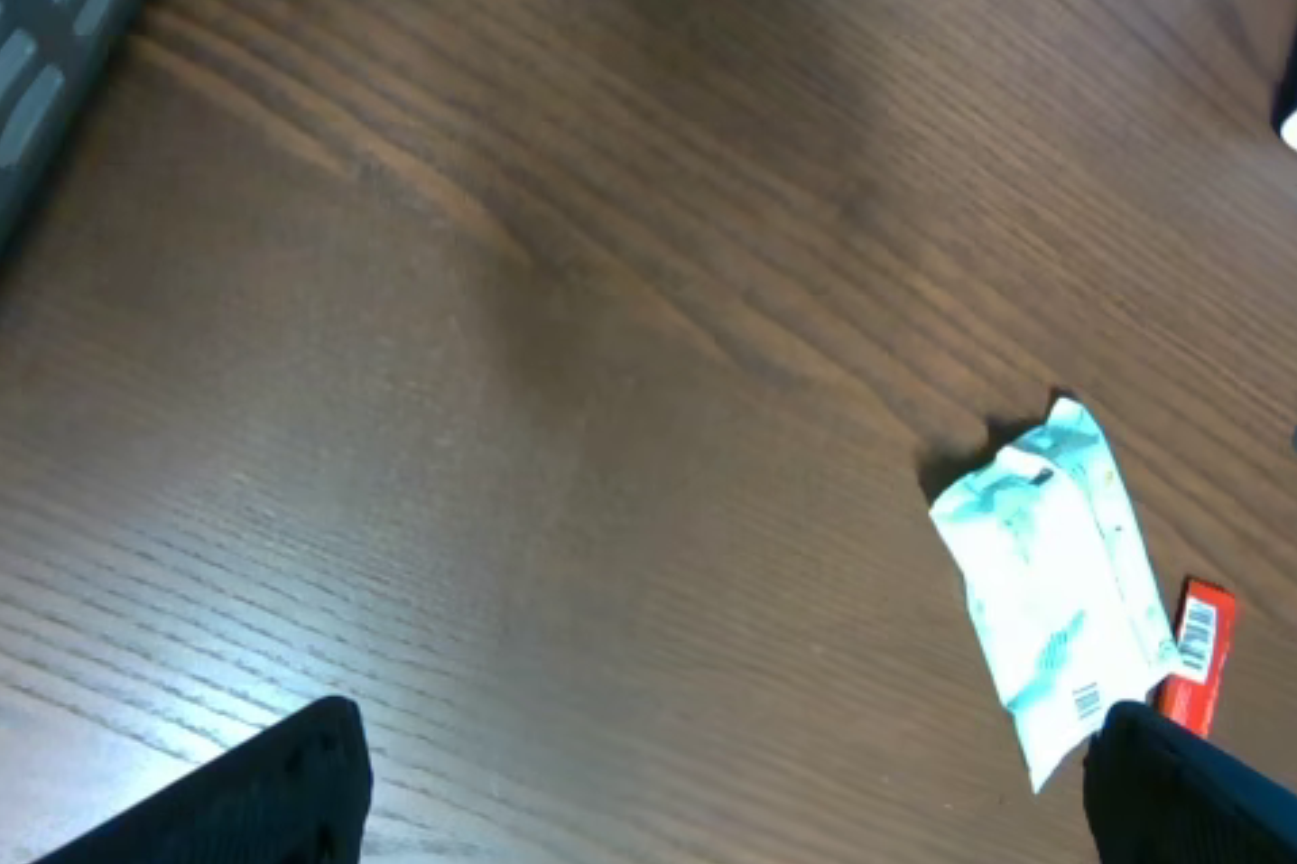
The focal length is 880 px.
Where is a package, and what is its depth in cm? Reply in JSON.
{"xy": [1035, 518], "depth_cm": 31.7}
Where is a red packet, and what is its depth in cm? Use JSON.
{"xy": [1211, 608], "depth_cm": 37.7}
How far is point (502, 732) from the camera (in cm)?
29.0
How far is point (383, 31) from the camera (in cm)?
27.6
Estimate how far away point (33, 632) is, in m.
0.249
